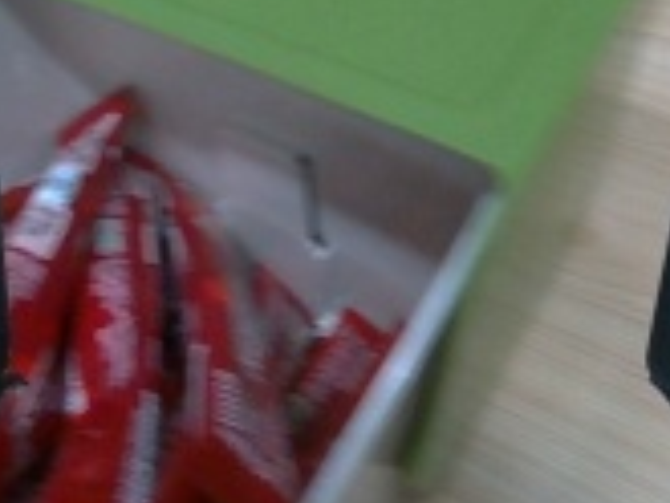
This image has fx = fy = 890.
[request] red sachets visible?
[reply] yes
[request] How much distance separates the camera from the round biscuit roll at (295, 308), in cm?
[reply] can't see any round biscuit roll
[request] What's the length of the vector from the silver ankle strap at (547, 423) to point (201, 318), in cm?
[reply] not in view
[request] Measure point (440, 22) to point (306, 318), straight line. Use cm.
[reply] 11.2
